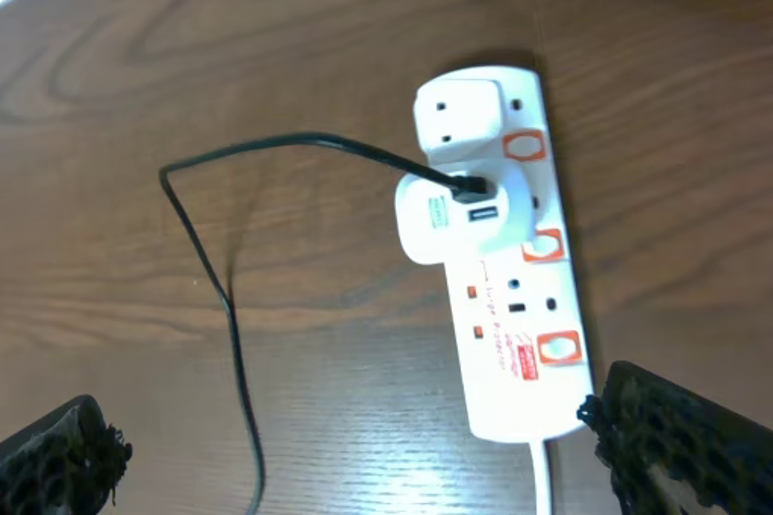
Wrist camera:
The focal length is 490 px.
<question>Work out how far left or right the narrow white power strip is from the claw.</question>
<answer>Compared with the fingertips, the narrow white power strip sits off to the side by 7.9 centimeters to the right.</answer>
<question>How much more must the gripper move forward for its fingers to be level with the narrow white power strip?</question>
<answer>Looking down the gripper's axis, the fingertips are behind the narrow white power strip by 15.2 centimeters.</answer>
